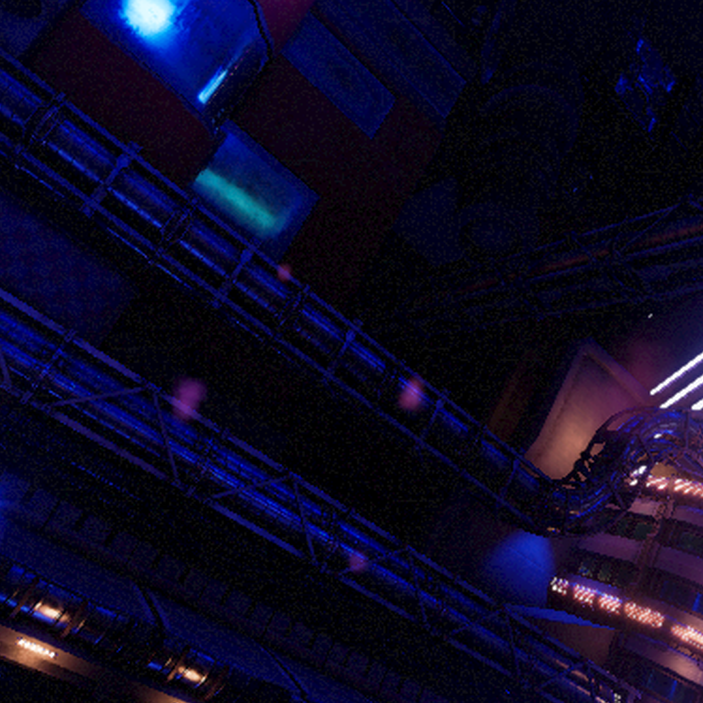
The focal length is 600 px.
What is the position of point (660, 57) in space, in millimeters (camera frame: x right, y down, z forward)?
(31783, -30132, 67149)

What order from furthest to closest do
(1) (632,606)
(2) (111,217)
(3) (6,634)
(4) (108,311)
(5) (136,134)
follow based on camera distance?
(1) (632,606)
(5) (136,134)
(4) (108,311)
(2) (111,217)
(3) (6,634)

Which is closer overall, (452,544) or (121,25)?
(121,25)

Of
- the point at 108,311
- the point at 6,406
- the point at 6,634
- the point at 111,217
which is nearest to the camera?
the point at 6,634

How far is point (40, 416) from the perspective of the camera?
16327mm

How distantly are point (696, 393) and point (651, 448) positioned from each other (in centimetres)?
894

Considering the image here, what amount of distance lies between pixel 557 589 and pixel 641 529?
616 centimetres

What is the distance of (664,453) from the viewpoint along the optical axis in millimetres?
31969

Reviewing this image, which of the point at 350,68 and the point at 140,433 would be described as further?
the point at 350,68

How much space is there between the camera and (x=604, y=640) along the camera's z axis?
32.0 metres

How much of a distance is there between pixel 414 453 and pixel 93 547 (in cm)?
1452

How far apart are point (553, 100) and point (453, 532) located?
3234 cm

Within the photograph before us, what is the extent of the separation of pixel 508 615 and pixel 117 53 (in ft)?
82.3

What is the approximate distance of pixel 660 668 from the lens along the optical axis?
101 ft

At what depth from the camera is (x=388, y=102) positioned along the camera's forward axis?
124ft

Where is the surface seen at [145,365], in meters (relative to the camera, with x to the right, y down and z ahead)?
(-9.98, 0.77, 28.43)

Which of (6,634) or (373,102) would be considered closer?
(6,634)

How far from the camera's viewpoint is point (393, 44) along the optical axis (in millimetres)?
38455

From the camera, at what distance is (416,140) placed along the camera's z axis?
38.2 metres

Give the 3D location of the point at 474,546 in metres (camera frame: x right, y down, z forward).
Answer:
(7.05, 11.41, 34.62)

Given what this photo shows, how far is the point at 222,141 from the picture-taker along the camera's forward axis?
3231 cm

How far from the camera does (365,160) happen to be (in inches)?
1429

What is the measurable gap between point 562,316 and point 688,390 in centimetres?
2611
